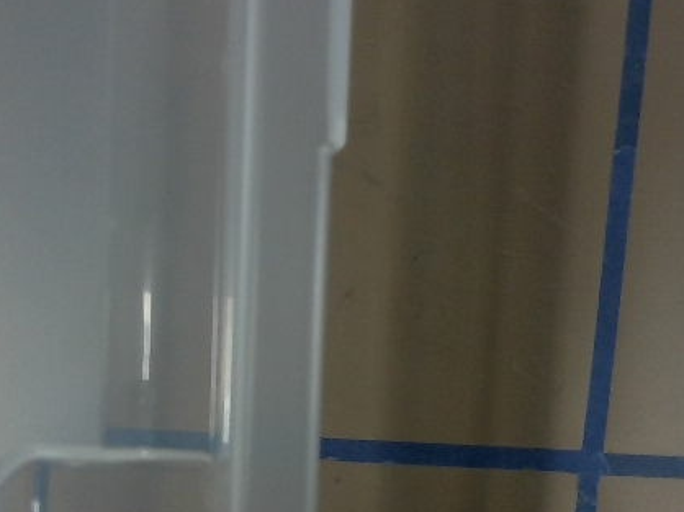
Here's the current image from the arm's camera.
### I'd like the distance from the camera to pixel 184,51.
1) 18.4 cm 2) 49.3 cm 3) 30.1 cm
3

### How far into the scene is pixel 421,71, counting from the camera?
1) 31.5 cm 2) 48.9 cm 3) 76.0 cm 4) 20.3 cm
1

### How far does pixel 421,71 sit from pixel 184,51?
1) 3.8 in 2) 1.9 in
1

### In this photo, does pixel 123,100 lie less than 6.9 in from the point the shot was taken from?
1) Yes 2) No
2

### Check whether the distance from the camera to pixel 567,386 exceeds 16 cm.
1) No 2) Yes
2

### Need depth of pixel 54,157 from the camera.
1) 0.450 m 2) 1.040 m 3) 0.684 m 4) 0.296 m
4

